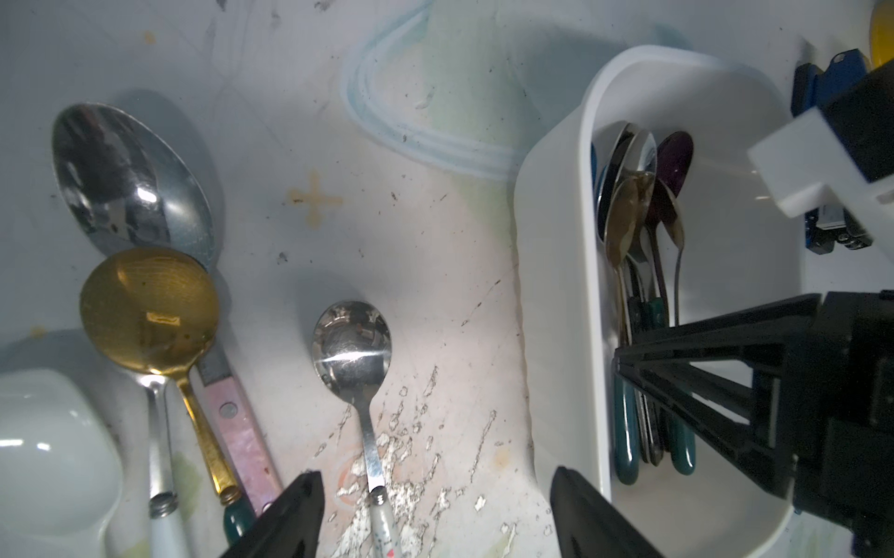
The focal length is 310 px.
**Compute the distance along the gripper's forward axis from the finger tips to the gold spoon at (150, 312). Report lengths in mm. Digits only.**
37

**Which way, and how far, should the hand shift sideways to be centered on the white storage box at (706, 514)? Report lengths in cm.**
16.6 to the right

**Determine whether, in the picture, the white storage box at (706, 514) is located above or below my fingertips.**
Below.

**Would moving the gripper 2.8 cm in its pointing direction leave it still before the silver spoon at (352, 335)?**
Yes.

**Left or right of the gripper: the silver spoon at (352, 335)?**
left

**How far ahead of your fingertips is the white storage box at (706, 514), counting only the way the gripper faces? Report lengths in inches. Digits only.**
2.0

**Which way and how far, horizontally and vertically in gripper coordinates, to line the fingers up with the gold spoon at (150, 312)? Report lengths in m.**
0.106 to the left; 0.030 up

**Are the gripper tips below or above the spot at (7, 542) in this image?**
Above.

